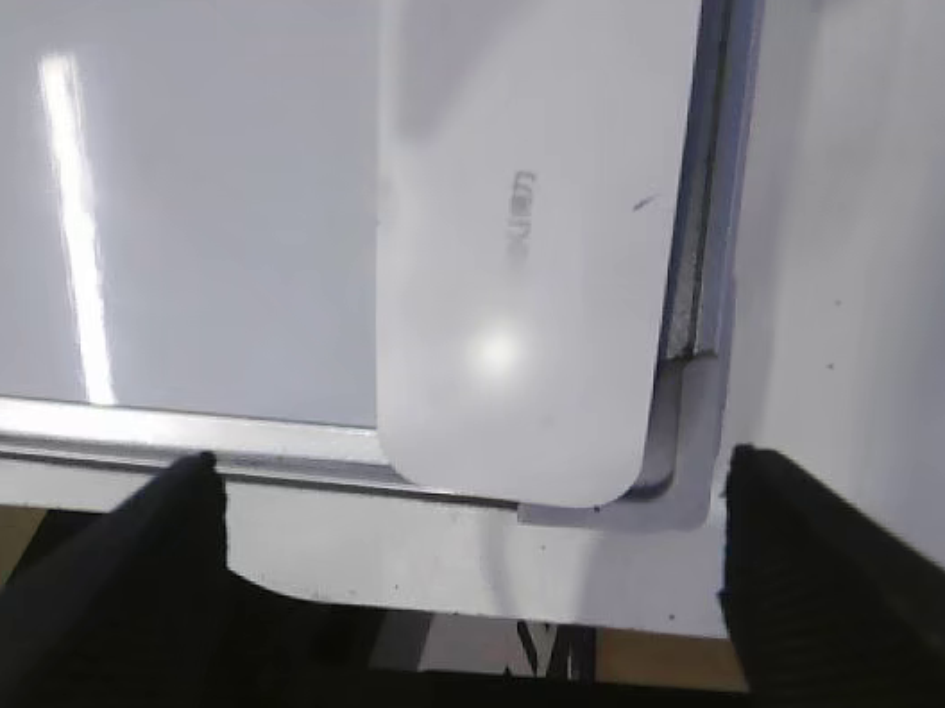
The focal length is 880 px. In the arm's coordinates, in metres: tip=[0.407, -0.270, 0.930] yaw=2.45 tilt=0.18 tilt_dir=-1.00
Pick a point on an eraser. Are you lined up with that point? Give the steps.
Eraser: at (530, 193)
Where the gripper would land: (518, 327)
Error right in the picture ≈ 0.001 m
Error up in the picture ≈ 0.028 m
Picture right, in the arm's axes = (cos(yaw), sin(yaw)) = (cos(2.45), sin(2.45)) = (-0.770, 0.638)
Picture up, in the arm's axes = (-sin(yaw), cos(yaw)) = (-0.638, -0.770)
Move = error right × picture right + error up × picture up = 0.001 × (-0.770, 0.638) + 0.028 × (-0.638, -0.770) = (-0.019, -0.021) m
Target = tip + move = (0.407, -0.270) + (-0.019, -0.021) = (0.388, -0.291) m
Length of the move = √((-0.019)² + (-0.021)²) = 0.028 m
Lined up (within 0.02 m)? 0.028 ≥ 0.02, so no
